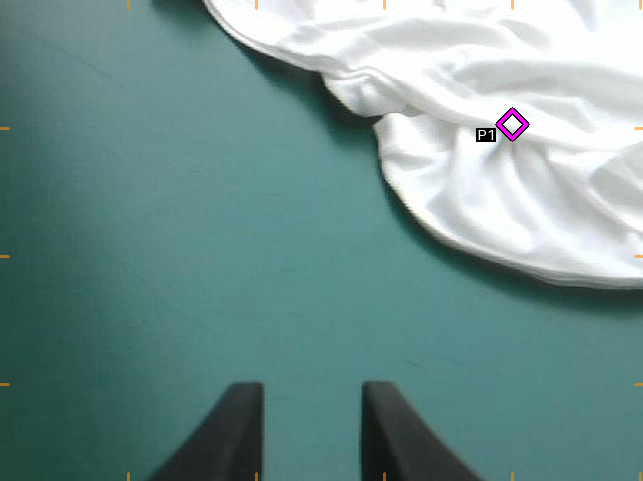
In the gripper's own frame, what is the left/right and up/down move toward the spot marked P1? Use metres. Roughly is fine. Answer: right by 0.11 meters / up by 0.03 meters
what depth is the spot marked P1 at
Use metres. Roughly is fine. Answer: 0.32 meters
